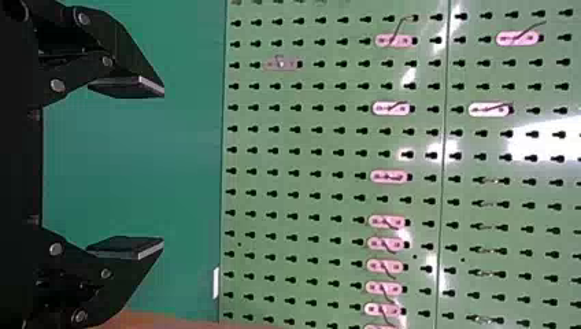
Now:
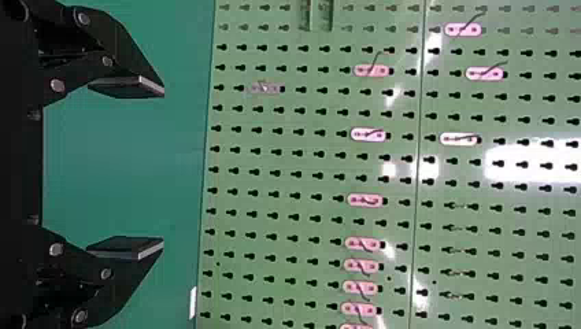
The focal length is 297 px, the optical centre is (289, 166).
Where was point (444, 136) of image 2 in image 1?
[473, 107]
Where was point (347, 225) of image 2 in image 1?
[370, 203]
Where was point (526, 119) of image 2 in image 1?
[565, 86]
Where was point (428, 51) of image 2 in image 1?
[454, 17]
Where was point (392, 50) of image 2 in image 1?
[415, 17]
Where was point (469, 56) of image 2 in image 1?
[500, 20]
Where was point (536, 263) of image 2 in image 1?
[574, 239]
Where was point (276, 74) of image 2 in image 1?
[292, 49]
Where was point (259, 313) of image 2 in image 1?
[282, 292]
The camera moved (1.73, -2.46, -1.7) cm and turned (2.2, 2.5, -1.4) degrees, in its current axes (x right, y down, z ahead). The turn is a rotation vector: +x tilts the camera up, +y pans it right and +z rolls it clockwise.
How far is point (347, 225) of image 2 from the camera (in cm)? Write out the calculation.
In image 1: (370, 203)
Lens distortion: small
With the camera's turn undone = (370, 203) rotated by (-2.2, -2.5, 1.4) degrees = (356, 216)
Shift in x = 356 - 347 = 9 px, too small to triangulate
Depth ~ 70.1 cm
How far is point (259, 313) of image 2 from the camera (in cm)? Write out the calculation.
In image 1: (282, 292)
Lens distortion: small
With the camera's turn undone = (282, 292) rotated by (-2.2, -2.5, 1.4) degrees = (265, 306)
Shift in y = 306 - 313 = -7 px, too small to triangulate
Depth ~ 71.7 cm
